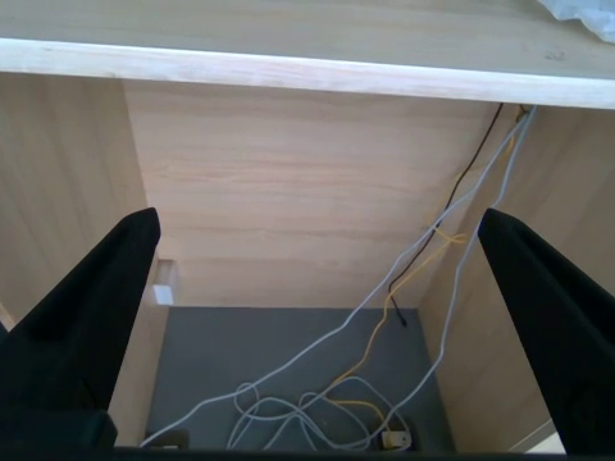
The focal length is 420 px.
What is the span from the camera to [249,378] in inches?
40.59

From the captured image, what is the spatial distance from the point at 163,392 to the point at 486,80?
98.5 centimetres

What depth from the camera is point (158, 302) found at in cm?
101.6

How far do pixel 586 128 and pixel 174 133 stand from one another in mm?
671

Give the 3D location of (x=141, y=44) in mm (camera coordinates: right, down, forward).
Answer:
(-92, -102, 229)

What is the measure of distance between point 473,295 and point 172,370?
733 mm

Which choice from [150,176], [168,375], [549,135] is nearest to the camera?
[549,135]

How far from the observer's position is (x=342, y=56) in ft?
0.80

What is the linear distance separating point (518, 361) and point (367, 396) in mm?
383

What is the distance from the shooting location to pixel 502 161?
0.83m

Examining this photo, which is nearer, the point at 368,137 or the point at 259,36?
the point at 259,36

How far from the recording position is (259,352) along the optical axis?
3.521 feet

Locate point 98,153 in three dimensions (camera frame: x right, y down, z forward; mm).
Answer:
(-306, -112, 600)

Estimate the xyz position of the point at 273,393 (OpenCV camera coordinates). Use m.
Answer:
(-0.086, 0.400, 1.014)

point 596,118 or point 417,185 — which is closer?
point 596,118

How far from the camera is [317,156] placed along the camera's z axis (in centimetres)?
83.1

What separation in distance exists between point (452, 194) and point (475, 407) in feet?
1.53

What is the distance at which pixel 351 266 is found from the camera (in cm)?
107.9

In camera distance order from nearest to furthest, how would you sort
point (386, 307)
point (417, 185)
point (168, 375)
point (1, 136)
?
point (1, 136) → point (417, 185) → point (168, 375) → point (386, 307)

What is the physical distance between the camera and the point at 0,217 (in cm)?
42.0

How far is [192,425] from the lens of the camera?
952 mm

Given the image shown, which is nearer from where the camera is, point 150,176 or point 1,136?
point 1,136

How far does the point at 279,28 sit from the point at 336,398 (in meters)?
0.94
